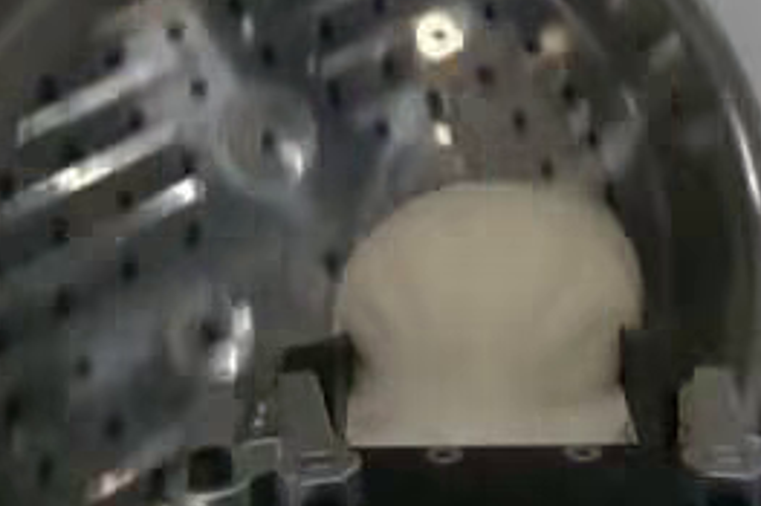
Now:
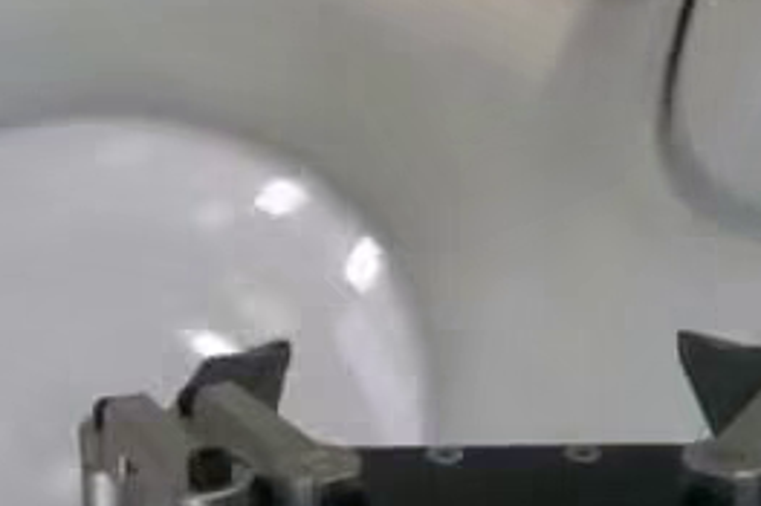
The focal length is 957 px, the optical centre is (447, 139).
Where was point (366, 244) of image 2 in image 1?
out of view
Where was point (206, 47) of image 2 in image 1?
out of view
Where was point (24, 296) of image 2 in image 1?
out of view
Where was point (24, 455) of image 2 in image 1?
out of view
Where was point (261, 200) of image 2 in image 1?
out of view
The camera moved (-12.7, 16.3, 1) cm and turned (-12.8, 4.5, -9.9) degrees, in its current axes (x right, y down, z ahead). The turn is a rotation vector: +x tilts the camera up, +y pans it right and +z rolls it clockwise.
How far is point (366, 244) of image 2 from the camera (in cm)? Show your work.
Match in image 1: out of view, so can't triangulate
Estimated depth: about 46.7 cm
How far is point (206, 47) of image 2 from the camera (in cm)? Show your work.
Match in image 1: out of view, so can't triangulate
Estimated depth: about 45.7 cm
